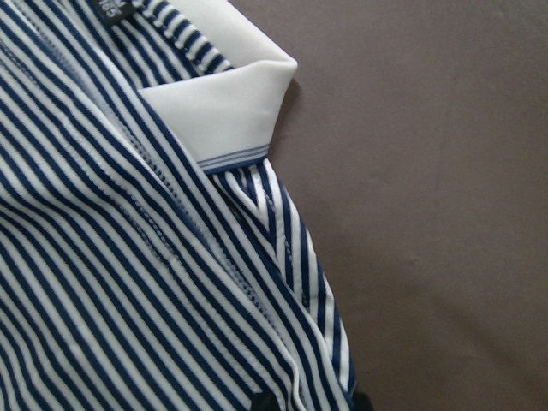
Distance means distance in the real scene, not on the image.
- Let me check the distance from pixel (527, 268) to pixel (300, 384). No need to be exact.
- 10 cm
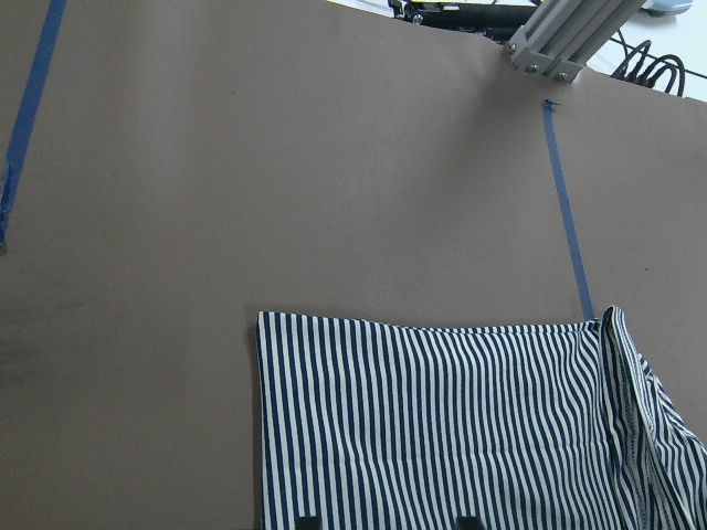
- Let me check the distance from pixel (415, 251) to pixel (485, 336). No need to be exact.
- 8 cm
